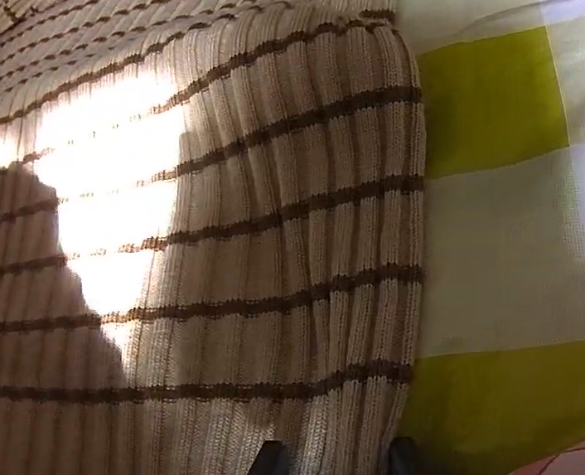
1. Answer this for the image: the sweater seen at (170, 198) closer to the camera than pixel (466, 235)?
nope
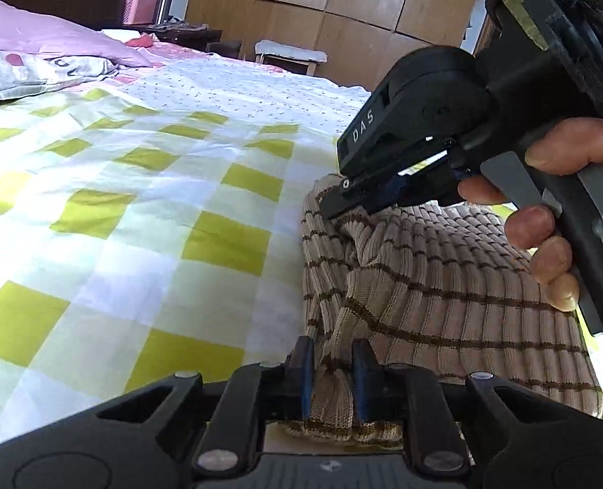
2. Answer this for the image: pixel (200, 299) closer to the camera than pixel (572, 193)?
nope
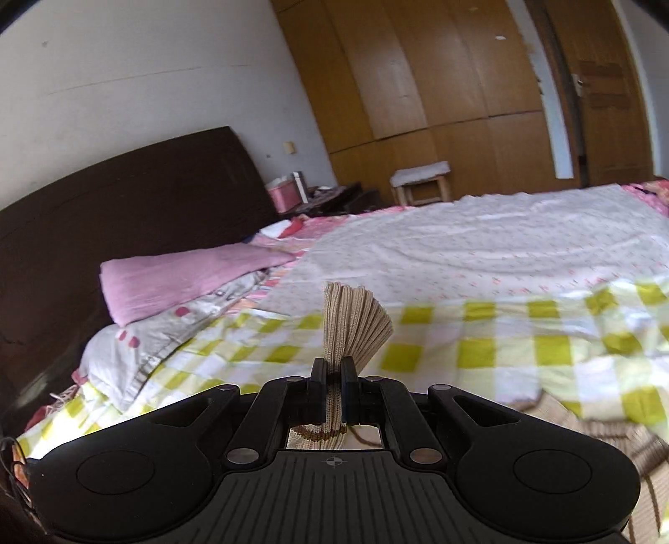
3. Answer this for the image: the stool seen at (422, 179) closer to the camera than the dark headboard seen at (125, 200)?
nope
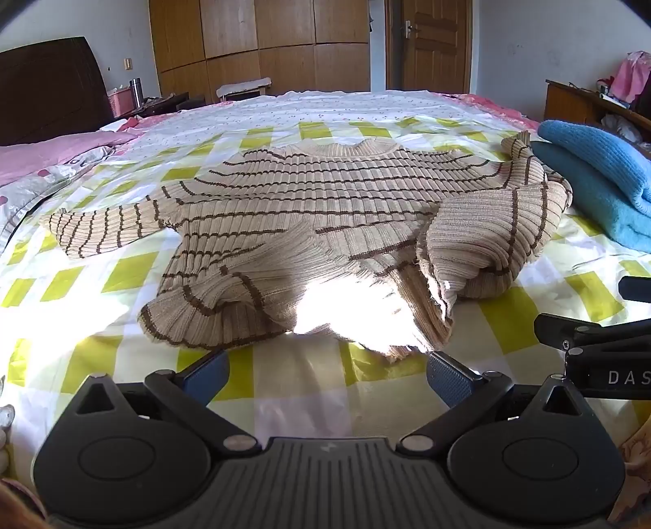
4. Answer this for the image: pixel (492, 353) closer to the camera than pixel (476, 147)?
yep
